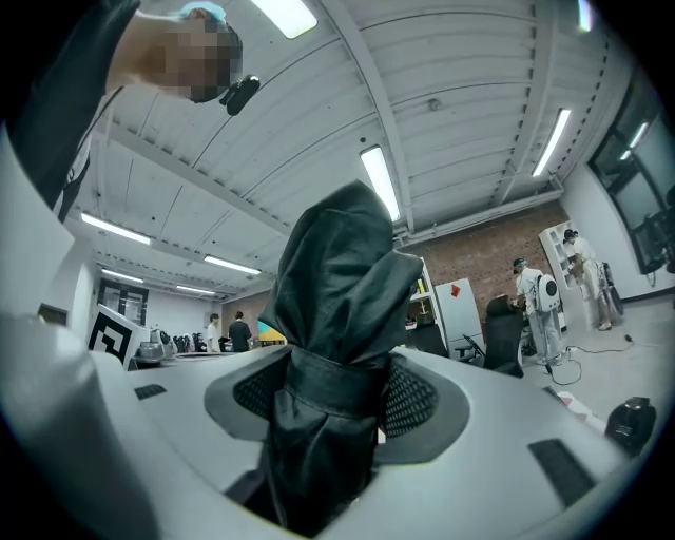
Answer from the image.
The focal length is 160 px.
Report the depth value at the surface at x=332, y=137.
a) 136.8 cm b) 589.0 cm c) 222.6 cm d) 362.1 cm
a)
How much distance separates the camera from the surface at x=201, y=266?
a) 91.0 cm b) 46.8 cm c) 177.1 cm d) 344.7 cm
d)
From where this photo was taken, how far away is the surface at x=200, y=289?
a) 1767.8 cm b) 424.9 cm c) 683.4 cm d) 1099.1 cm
b)
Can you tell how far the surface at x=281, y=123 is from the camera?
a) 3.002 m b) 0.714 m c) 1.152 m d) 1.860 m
c)
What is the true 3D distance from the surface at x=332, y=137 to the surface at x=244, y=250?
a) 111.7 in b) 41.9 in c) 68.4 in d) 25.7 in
a)
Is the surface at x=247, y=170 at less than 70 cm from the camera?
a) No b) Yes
a)
